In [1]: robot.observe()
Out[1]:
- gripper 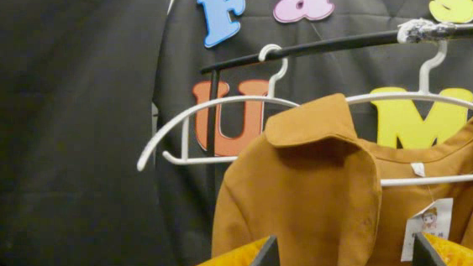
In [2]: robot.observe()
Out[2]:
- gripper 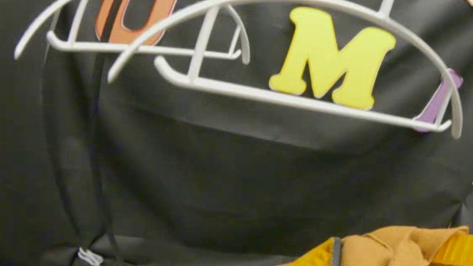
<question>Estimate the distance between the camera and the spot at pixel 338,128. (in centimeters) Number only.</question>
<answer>76.9</answer>
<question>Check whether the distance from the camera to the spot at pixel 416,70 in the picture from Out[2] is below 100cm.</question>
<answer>Yes.</answer>
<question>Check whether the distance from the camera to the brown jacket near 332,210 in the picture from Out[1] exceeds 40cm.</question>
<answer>No.</answer>
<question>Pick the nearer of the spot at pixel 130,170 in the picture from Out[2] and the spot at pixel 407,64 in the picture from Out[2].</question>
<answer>spot at pixel 407,64 in the picture from Out[2]</answer>
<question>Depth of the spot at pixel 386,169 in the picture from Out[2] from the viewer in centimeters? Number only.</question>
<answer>79.5</answer>
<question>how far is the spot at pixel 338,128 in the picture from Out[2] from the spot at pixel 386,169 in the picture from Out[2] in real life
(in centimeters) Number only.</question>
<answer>25.2</answer>
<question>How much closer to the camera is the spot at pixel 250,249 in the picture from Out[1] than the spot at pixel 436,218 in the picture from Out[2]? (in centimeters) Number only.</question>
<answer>69.5</answer>
